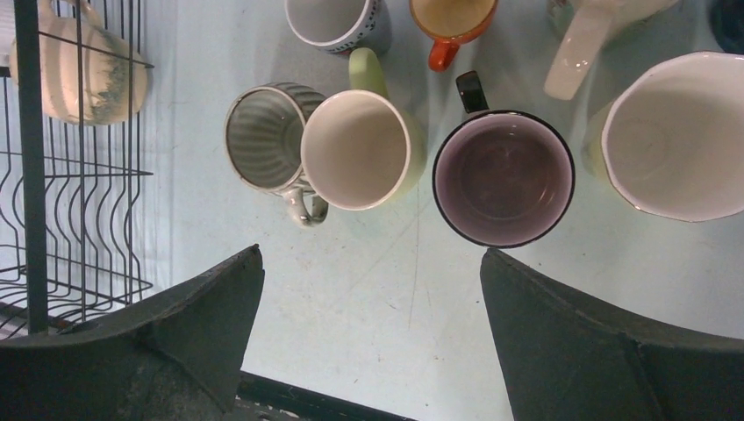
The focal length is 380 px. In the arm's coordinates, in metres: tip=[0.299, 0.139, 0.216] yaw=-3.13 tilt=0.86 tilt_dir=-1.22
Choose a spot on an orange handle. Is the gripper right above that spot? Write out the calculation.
Orange handle: pixel (445, 48)
Where the gripper would land: (454, 209)
Error right in the image ≈ -0.002 m
Error up in the image ≈ 0.125 m
Image right, in the arm's axes = (cos(yaw), sin(yaw)) = (cos(-3.13), sin(-3.13)) = (-1.000, -0.012)
Image up, in the arm's axes = (-sin(yaw), cos(yaw)) = (0.012, -1.000)
Move = error right × image right + error up × image up = -0.002 × (-1.000, -0.012) + 0.125 × (0.012, -1.000) = (0.004, -0.125) m
Goal = tip + move = (0.299, 0.139) + (0.004, -0.125) = (0.303, 0.014) m
Distance to move = √(0.004² + (-0.125)²) = 0.125 m
Lined up (within 0.02 m)? 0.125 ≥ 0.02, so no
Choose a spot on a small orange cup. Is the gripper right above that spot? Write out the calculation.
Small orange cup: pixel (453, 21)
Where the gripper would land: (454, 209)
Error right in the image ≈ 0.005 m
Error up in the image ≈ 0.144 m
Image right, in the arm's axes = (cos(yaw), sin(yaw)) = (cos(-3.13), sin(-3.13)) = (-1.000, -0.012)
Image up, in the arm's axes = (-sin(yaw), cos(yaw)) = (0.012, -1.000)
Move = error right × image right + error up × image up = 0.005 × (-1.000, -0.012) + 0.144 × (0.012, -1.000) = (-0.003, -0.144) m
Goal = tip + move = (0.299, 0.139) + (-0.003, -0.144) = (0.296, -0.005) m
Distance to move = √((-0.003)² + (-0.144)²) = 0.144 m
Lined up (within 0.02 m)? 0.144 ≥ 0.02, so no
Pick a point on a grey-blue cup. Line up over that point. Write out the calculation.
Grey-blue cup: pixel (269, 111)
Where the gripper would land: (454, 209)
Error right in the image ≈ -0.164 m
Error up in the image ≈ 0.089 m
Image right, in the arm's axes = (cos(yaw), sin(yaw)) = (cos(-3.13), sin(-3.13)) = (-1.000, -0.012)
Image up, in the arm's axes = (-sin(yaw), cos(yaw)) = (0.012, -1.000)
Move = error right × image right + error up × image up = -0.164 × (-1.000, -0.012) + 0.089 × (0.012, -1.000) = (0.165, -0.087) m
Goal = tip + move = (0.299, 0.139) + (0.165, -0.087) = (0.464, 0.052) m
Distance to move = √(0.165² + (-0.087)²) = 0.187 m
Lined up before moving (within 0.02 m)? 0.187 ≥ 0.02, so no
